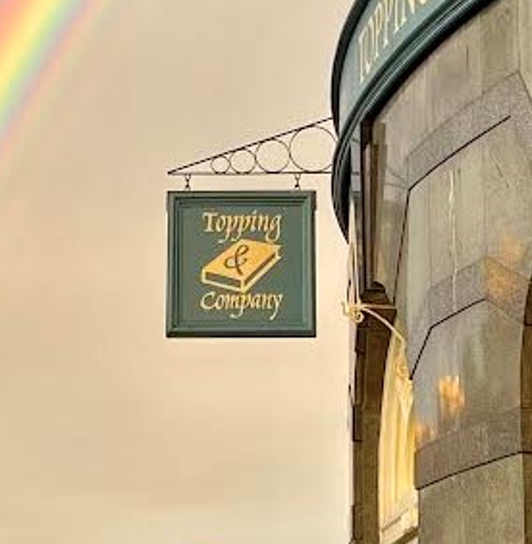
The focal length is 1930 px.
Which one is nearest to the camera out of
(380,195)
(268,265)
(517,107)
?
(517,107)

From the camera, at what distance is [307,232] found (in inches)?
652

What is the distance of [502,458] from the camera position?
33.3ft

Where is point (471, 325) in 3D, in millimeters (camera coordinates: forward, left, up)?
(10631, -1128, -291)

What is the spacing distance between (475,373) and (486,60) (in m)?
1.76

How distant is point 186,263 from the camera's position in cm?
1631

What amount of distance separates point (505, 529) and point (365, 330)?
4.47 meters

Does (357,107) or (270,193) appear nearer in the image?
(357,107)

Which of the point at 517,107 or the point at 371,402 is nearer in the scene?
the point at 517,107

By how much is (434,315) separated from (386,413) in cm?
344

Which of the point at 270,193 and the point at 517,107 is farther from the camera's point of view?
the point at 270,193

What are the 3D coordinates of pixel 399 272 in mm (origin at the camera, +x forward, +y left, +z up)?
(12268, -851, -5)

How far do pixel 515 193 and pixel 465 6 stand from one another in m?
1.30

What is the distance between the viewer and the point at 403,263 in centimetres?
1220

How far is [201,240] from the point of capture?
16.4 metres

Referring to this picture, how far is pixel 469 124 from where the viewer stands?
10.9m

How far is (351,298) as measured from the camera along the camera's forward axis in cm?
1434

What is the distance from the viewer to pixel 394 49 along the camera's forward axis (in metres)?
12.3

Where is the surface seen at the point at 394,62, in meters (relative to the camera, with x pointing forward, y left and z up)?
(12.32, -0.82, 1.34)

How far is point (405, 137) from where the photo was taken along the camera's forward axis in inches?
480

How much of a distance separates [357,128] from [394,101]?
3.26ft

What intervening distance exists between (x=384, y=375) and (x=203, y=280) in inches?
88.0

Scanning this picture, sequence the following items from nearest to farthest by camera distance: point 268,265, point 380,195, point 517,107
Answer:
point 517,107 → point 380,195 → point 268,265
